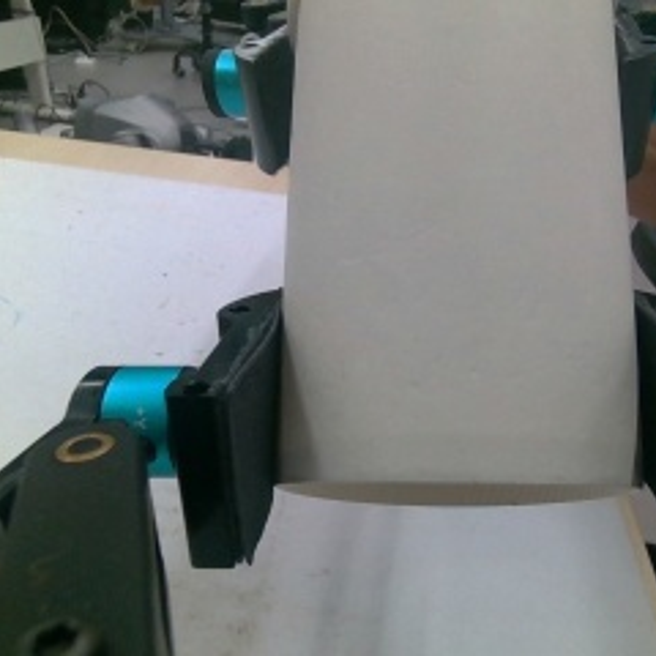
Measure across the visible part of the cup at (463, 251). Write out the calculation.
Real size ≈ 5.3 cm
Edges: (288, 251), (630, 251)
Size in pixels = 630 − 288 = 342 px
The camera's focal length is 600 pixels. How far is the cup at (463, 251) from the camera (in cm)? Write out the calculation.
Depth = focal length × real size ÷ size in pixels = 600 × 5.3 ÷ 342 = 9.3 cm
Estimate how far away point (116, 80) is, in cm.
292.3
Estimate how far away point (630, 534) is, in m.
0.248
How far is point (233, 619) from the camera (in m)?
0.196
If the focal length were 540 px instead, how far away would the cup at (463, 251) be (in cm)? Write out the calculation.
Depth = focal length × real size ÷ size in pixels = 540 × 5.3 ÷ 342 = 8.4 cm
